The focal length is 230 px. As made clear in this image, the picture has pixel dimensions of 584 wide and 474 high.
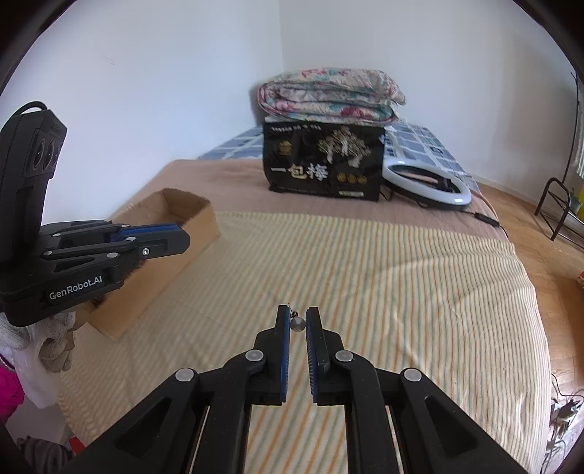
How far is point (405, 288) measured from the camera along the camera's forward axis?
0.854 ft

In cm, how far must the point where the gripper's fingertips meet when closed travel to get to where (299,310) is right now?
12.5

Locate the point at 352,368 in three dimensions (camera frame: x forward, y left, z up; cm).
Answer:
(7.3, -2.2, -4.3)

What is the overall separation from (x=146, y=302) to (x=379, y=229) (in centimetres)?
36.9

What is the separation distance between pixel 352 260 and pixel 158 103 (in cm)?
75.4

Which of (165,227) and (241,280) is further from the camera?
(241,280)

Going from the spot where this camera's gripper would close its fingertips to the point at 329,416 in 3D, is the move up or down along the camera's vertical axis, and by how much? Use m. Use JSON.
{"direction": "down", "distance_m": 0.113}

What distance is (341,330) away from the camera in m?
0.230

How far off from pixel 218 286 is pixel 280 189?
0.857 ft

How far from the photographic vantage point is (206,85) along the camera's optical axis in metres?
0.675

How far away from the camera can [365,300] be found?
25.4 centimetres

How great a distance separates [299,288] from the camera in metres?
0.275

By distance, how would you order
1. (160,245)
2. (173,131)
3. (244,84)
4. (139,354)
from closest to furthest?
(160,245) → (139,354) → (173,131) → (244,84)

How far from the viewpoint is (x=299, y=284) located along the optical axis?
280mm

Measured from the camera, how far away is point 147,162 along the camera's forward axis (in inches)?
22.11

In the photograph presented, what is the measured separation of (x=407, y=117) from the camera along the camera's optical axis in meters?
1.196

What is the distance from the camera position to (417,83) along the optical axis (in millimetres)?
996

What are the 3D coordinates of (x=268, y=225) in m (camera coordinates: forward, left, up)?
(0.369, 0.041, 0.045)

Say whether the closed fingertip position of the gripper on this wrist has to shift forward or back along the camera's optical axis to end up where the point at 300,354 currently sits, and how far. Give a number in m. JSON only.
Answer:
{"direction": "forward", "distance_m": 0.085}

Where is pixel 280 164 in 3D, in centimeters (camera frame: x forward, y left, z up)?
(42.1, 2.6, 17.7)

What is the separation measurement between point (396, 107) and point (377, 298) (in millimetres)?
1060

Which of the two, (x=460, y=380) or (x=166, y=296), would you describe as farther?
(x=166, y=296)

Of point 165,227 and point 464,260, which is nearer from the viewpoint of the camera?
point 165,227

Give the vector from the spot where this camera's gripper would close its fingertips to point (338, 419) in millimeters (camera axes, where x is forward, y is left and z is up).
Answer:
(33, -41, -116)

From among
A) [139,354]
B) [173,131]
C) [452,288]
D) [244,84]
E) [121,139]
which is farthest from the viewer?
[244,84]

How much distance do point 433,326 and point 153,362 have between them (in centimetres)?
33.4

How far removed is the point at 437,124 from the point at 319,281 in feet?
5.249
